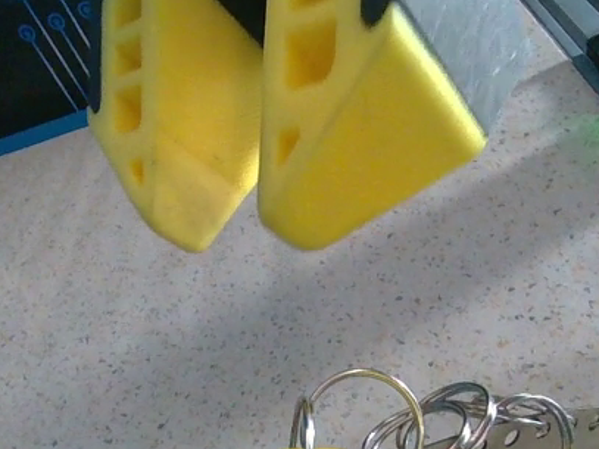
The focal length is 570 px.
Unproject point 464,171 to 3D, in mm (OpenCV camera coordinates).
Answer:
(105, -33, 368)

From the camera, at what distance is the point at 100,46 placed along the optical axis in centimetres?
13.2

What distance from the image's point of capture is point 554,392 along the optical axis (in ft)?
0.792

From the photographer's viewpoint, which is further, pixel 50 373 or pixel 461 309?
pixel 50 373

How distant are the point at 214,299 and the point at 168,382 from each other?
0.199ft

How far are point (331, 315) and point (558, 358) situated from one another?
11.7cm

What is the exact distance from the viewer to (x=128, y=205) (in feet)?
1.550

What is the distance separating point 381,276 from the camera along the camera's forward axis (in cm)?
32.6

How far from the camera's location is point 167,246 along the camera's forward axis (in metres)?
0.414

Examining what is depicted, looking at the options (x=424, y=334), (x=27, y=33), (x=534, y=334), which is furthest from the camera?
(x=27, y=33)

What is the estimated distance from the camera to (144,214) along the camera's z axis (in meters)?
0.117

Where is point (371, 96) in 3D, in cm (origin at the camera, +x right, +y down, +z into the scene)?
(1.1, -1.9, 8.6)

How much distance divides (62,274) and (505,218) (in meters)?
0.318

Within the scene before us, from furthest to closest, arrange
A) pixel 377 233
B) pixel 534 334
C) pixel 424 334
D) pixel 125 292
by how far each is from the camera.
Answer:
pixel 125 292
pixel 377 233
pixel 424 334
pixel 534 334

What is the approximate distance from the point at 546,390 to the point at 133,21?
21.8cm

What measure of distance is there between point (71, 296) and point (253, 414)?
7.59 inches

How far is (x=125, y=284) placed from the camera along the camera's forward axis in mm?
397

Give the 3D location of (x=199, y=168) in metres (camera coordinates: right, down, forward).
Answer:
(-0.022, -0.012, 0.125)

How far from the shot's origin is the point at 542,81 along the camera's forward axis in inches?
16.24

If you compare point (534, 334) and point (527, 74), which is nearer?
point (534, 334)

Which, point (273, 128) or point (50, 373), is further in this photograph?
point (50, 373)

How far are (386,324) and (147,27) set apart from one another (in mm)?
214

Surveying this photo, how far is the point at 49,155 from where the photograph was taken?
60.1 cm
